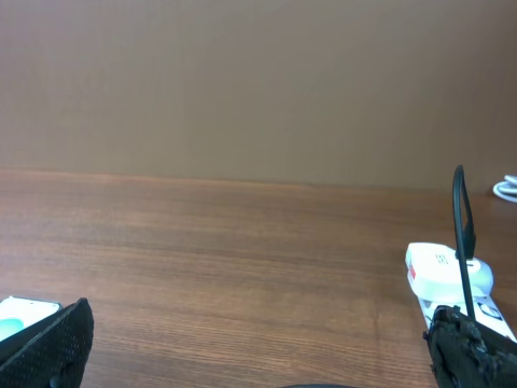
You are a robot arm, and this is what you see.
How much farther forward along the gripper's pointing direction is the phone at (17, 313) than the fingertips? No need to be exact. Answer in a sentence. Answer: Along the tool axis, the phone at (17, 313) sits beyond the tool tip by 19 cm.
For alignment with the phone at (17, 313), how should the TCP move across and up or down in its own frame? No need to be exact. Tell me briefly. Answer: Go 24 cm to the left and 18 cm down.
